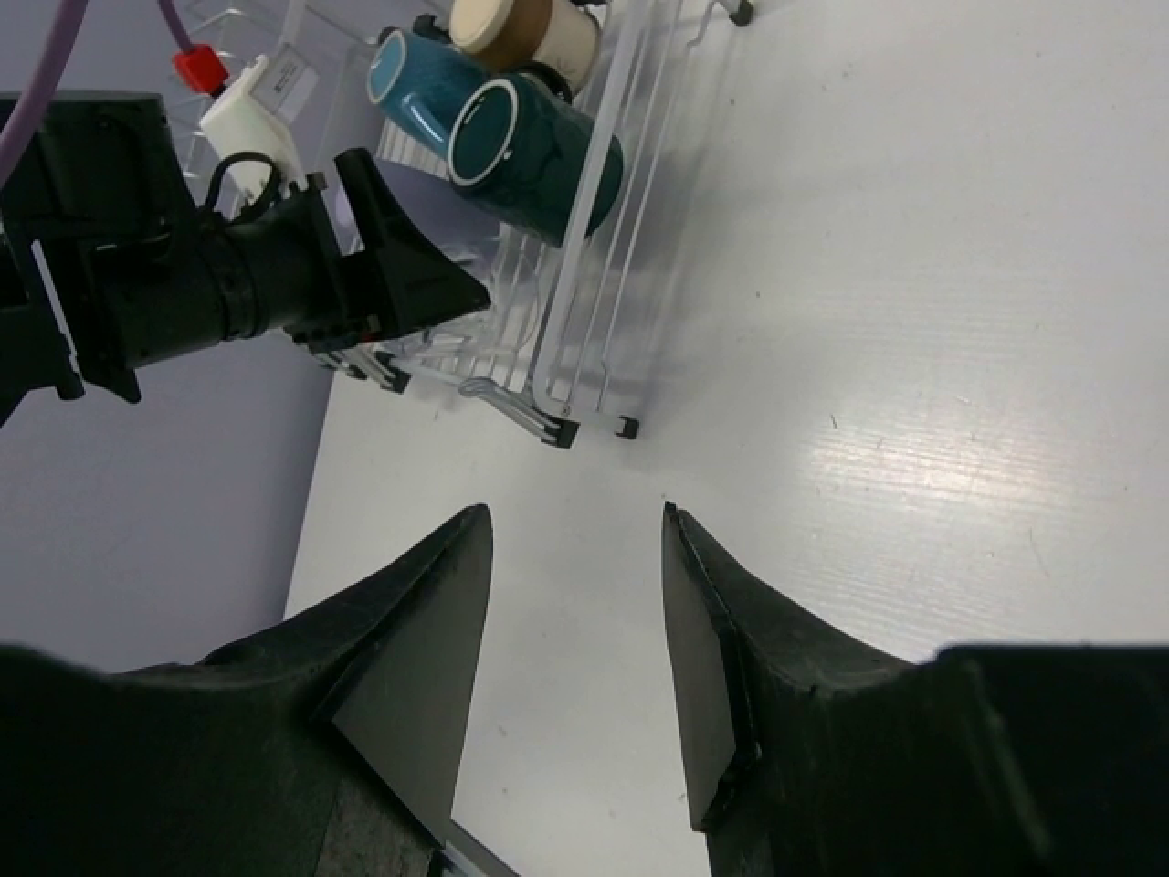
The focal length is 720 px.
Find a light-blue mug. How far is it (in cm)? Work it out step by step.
Location: (424, 81)
Edge pixels: (399, 126), (443, 46)
Apparent span = sqrt((443 - 399)**2 + (126 - 46)**2) = 91 px
Physical span ~ 6.5 cm
Distance = focal length * physical span / apparent span = 720 * 6.5 / 91 = 51.4 cm
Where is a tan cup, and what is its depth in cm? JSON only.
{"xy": [505, 35], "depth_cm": 47.6}
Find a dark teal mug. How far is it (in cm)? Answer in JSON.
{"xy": [517, 150], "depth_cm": 42.6}
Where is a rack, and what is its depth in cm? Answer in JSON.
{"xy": [545, 357], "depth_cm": 42.8}
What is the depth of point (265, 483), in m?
0.811
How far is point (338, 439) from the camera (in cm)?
78.5
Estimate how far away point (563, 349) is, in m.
0.549
